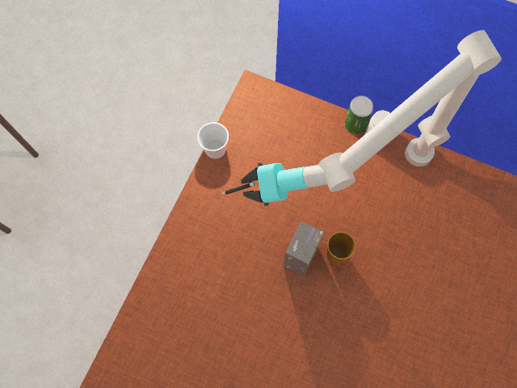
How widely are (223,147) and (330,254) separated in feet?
1.385

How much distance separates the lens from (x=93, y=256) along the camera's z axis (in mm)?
2495

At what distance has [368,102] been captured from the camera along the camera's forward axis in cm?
157.1

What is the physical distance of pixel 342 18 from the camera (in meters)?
1.794

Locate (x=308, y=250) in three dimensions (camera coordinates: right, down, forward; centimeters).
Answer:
(12.6, 14.2, 139.5)

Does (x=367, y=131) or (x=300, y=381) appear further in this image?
(x=367, y=131)

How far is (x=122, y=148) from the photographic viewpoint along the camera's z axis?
266.5 cm

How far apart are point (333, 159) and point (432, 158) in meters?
0.528

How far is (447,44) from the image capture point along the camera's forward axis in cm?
169.5

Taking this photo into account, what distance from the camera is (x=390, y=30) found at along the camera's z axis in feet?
5.738

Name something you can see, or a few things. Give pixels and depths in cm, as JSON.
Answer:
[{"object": "box", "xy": [302, 248], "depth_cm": 139.7}]

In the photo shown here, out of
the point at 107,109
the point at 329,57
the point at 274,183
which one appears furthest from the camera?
the point at 107,109

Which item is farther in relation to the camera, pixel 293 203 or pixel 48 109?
pixel 48 109

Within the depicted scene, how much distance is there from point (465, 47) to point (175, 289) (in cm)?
93.8

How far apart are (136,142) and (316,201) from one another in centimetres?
133.2

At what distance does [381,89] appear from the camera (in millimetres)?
2062

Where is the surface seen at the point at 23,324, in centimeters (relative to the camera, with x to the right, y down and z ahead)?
(-100.7, 56.0, 240.0)

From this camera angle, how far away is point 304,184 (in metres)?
1.252
